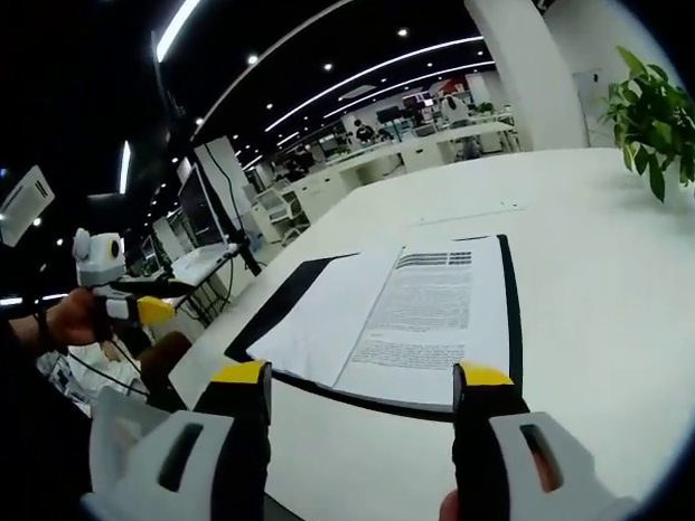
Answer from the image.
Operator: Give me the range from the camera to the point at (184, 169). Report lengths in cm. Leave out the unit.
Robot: 385.0
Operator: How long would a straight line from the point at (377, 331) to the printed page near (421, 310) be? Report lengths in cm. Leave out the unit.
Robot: 6.3
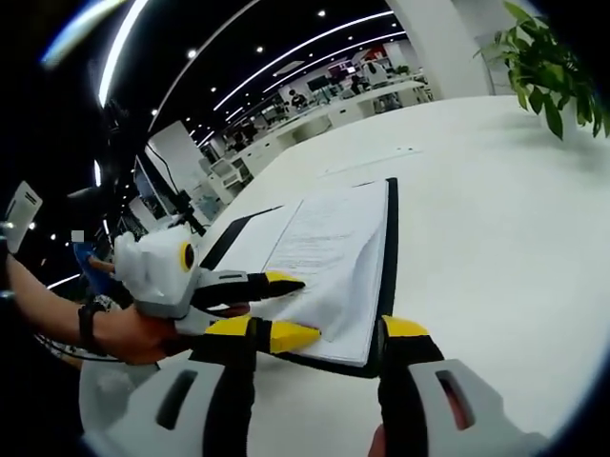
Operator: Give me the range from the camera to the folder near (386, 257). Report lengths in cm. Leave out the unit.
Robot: 22.4
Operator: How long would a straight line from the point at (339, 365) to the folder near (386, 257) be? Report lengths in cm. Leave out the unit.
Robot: 13.1
